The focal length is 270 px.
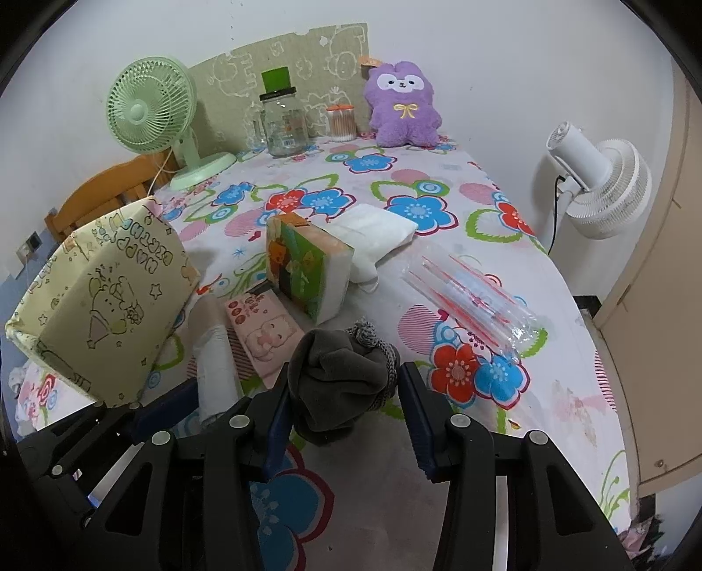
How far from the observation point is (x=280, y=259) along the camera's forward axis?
19.1cm

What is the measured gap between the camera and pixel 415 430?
8.5 centimetres

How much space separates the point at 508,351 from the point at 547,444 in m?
0.104

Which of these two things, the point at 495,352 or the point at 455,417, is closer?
the point at 455,417

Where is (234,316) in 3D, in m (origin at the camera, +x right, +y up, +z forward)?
(-0.085, -0.012, 0.189)

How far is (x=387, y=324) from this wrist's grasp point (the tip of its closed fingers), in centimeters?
6.0

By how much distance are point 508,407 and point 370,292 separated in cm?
12.5

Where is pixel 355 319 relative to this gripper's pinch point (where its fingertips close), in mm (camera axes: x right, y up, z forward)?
(3, 24, 56)

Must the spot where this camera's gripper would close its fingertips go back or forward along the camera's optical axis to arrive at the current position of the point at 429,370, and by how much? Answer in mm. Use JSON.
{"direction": "forward", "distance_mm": 24}

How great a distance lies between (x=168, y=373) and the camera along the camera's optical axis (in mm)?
171

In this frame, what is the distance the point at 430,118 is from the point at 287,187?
0.994ft

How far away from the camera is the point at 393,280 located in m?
0.207

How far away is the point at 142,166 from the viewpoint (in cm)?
54.7

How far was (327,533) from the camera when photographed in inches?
3.81

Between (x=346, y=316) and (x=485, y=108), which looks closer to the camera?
(x=346, y=316)

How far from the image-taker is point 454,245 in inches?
8.97

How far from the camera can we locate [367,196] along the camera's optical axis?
12.08 inches

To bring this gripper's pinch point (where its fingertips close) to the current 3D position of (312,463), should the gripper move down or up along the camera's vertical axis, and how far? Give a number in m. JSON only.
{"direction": "down", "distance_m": 0.050}

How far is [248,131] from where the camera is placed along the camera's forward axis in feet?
1.801

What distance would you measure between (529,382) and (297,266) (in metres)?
0.169

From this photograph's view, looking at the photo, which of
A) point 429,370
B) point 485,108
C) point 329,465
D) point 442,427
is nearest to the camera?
point 442,427

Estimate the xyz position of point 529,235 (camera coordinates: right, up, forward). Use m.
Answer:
(0.189, 0.069, 0.232)

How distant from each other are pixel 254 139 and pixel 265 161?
17.3 centimetres

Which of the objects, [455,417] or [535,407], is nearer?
[455,417]

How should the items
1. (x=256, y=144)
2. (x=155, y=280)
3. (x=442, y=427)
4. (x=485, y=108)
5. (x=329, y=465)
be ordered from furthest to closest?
(x=256, y=144)
(x=485, y=108)
(x=155, y=280)
(x=329, y=465)
(x=442, y=427)

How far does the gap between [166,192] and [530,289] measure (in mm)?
700

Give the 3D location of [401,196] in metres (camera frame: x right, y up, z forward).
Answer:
(0.062, 0.123, 0.297)
